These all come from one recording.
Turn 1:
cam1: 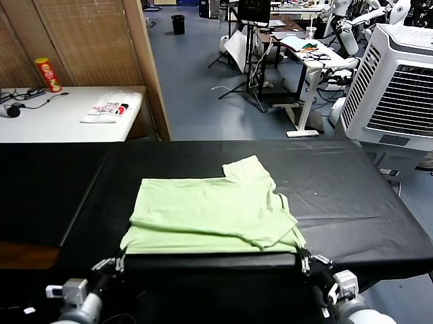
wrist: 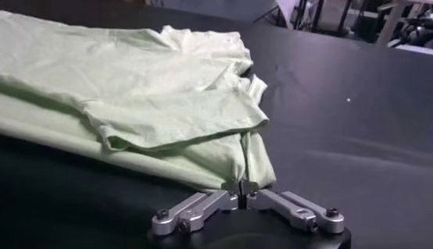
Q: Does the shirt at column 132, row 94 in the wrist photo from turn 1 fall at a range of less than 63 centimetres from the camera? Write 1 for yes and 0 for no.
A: 1
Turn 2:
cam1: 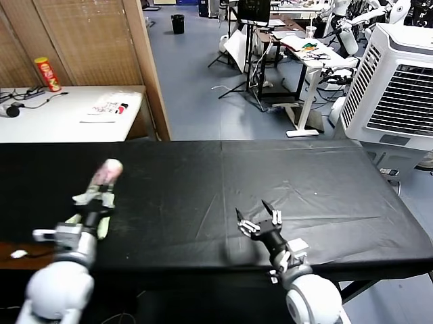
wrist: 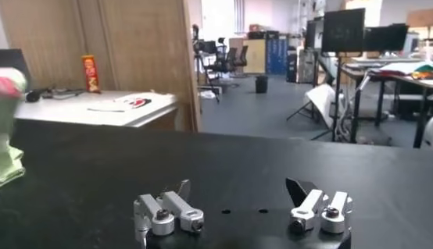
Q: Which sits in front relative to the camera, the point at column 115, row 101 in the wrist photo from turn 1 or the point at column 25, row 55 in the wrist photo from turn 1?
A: the point at column 115, row 101 in the wrist photo from turn 1
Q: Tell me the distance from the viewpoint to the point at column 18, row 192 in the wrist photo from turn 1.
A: 22.7 centimetres
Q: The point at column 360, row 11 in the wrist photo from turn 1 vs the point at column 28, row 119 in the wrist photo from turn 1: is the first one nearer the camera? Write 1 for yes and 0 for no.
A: 0
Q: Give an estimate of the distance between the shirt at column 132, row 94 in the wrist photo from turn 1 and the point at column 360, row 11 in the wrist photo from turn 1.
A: 396.7 centimetres
